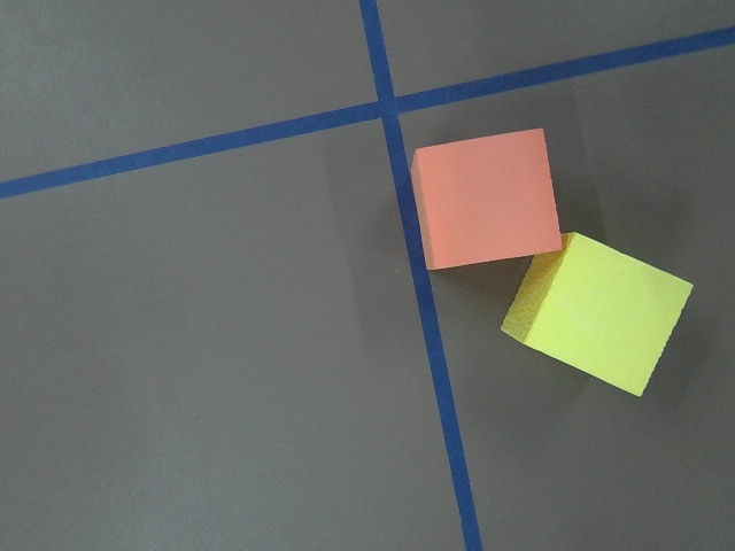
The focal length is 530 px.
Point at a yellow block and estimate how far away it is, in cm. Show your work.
Position in the image: (595, 309)
Endpoints: (526, 277), (666, 340)
Size in the image = √((666 - 526)² + (340 - 277)²) = 154 px
Physical size ≈ 7.8 cm
Distance = focal length · physical size / size in the image = 530 · 7.8 / 154 = 26.8 cm
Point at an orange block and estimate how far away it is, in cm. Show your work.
Position in the image: (484, 189)
Endpoints: (475, 139), (494, 258)
Size in the image = √((494 - 475)² + (258 - 139)²) = 121 px
Physical size ≈ 5.7 cm
Distance = focal length · physical size / size in the image = 530 · 5.7 / 121 = 25.0 cm
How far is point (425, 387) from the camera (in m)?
0.327
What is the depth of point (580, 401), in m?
0.323
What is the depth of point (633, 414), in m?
0.322
